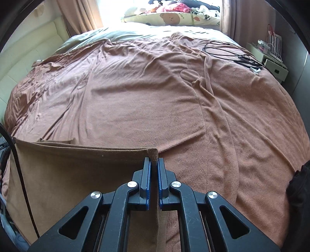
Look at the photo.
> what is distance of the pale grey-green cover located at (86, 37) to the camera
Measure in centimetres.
63.0cm
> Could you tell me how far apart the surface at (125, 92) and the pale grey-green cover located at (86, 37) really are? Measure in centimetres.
87.3cm
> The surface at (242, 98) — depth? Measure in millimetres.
231mm
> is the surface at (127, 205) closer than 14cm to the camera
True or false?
True
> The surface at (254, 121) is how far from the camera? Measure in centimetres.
19.4cm
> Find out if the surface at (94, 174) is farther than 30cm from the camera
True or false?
False
